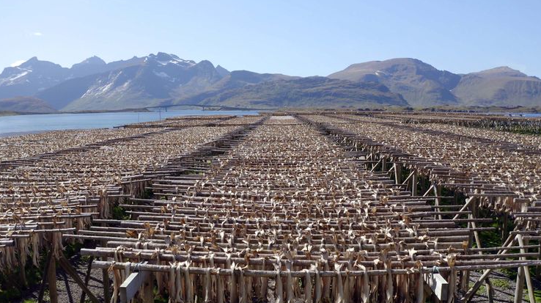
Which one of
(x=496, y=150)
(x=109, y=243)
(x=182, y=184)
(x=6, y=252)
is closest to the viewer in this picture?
(x=109, y=243)

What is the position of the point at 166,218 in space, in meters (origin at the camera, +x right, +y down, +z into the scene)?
(-2.02, 1.30, 7.97)

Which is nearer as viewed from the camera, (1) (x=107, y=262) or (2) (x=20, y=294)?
(1) (x=107, y=262)

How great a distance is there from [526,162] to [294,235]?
41.9 feet

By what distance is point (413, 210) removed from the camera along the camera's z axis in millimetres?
8637

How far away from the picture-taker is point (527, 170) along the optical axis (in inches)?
540

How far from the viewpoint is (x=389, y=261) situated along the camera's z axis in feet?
18.2

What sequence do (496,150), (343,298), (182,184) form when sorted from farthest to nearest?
(496,150)
(182,184)
(343,298)

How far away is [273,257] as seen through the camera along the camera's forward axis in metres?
5.84

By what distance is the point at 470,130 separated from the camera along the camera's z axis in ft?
132

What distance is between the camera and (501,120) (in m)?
63.8

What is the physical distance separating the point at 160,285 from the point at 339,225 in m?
3.35

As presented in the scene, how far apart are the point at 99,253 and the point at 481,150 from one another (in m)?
18.7

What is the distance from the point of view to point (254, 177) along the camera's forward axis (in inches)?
477

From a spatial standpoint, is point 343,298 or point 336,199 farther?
point 336,199

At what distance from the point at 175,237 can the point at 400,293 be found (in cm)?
345

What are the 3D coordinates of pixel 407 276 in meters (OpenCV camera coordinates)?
(1.82, 1.66, 5.44)

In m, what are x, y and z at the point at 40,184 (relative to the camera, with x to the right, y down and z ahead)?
(-6.67, 0.96, 11.86)

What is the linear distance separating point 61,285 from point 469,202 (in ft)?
36.4

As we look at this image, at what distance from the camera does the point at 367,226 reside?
7.38 m

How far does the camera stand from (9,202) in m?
9.91

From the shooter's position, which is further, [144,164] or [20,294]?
[144,164]

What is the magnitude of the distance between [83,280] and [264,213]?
6.30 metres
